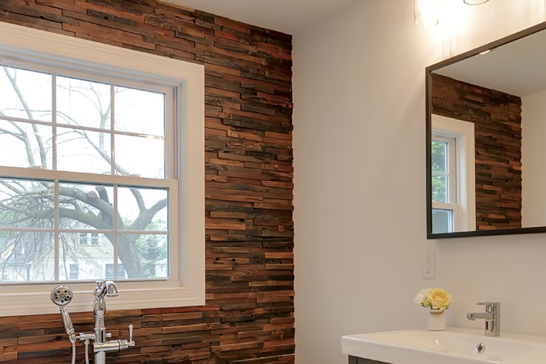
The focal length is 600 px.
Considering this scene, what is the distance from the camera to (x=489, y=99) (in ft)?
7.44

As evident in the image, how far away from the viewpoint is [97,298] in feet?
9.18

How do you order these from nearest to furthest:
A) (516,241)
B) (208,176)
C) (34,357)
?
(516,241)
(34,357)
(208,176)

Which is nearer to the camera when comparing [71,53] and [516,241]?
[516,241]

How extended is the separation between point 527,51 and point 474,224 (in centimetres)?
66

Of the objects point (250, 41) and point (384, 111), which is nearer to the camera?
point (384, 111)

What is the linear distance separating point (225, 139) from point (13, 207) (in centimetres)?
107

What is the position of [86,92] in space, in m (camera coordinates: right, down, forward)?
(-0.88, -0.42, 3.17)

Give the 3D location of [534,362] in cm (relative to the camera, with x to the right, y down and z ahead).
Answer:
(73, 50, 155)

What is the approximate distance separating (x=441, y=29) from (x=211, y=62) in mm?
1306

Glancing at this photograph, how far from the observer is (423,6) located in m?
2.55

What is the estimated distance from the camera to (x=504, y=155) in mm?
2181

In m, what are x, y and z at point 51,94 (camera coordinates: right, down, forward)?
(-1.01, -0.39, 3.08)

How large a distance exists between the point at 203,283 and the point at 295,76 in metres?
1.31

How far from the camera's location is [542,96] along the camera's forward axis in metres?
2.05

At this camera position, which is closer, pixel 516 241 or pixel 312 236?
pixel 516 241

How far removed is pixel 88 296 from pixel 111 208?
459mm

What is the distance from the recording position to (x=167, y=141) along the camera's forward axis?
10.9 ft

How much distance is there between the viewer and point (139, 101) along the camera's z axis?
10.8ft

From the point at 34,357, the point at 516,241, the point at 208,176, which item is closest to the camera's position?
the point at 516,241

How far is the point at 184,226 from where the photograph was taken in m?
3.22

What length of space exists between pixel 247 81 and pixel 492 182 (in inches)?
65.9

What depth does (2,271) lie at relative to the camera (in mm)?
2821
